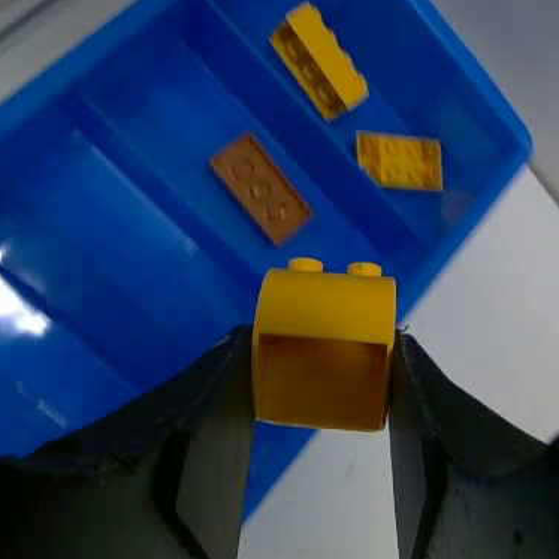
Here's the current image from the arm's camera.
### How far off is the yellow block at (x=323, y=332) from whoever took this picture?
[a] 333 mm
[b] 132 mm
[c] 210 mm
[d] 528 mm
b

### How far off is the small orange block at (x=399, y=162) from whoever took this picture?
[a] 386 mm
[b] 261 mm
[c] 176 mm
a

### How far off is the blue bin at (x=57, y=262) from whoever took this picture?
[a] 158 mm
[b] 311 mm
b

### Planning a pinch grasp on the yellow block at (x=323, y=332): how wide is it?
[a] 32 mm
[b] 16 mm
a

